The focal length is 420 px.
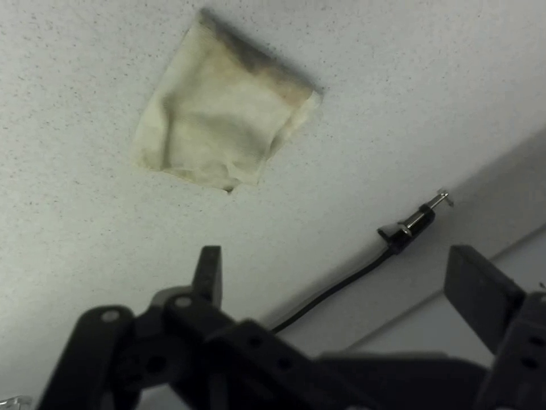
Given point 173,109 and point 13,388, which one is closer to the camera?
point 173,109

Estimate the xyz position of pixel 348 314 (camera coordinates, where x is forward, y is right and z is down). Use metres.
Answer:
(0.703, 0.126, 0.183)

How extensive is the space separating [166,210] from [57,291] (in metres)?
0.179

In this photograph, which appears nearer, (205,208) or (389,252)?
(205,208)

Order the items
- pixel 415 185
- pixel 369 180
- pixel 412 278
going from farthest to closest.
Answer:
pixel 412 278 > pixel 415 185 > pixel 369 180

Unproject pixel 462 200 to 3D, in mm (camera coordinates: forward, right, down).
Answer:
(696, 306, -7)

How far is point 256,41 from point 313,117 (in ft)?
0.374

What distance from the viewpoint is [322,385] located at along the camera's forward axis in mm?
77

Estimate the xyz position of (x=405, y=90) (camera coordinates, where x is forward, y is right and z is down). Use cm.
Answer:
(48.5, 15.1, -13.0)

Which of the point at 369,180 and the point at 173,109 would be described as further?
the point at 369,180

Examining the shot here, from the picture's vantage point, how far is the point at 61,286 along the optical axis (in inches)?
19.85

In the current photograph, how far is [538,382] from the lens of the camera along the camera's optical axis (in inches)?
3.20

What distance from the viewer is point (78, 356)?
92 mm

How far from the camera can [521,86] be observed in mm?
558

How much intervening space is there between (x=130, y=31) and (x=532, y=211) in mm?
614

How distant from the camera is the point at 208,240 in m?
0.541

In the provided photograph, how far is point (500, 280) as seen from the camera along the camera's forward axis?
5.18 inches

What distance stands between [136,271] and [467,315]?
1.502 ft

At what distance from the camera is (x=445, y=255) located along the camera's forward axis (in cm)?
67.6

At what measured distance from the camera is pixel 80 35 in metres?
0.321

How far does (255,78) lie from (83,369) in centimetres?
34.2

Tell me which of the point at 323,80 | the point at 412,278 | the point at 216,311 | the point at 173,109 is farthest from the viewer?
the point at 412,278

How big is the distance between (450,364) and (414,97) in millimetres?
451
